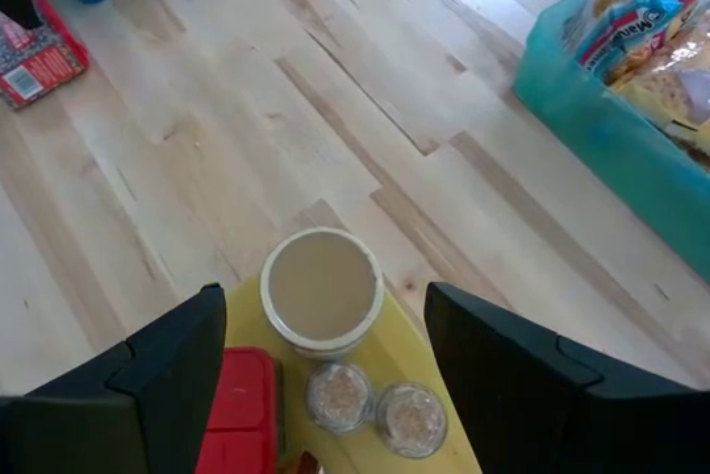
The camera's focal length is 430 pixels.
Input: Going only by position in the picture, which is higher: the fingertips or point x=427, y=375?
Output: the fingertips
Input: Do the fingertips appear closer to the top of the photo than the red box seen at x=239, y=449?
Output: yes
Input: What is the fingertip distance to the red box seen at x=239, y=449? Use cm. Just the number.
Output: 13.3
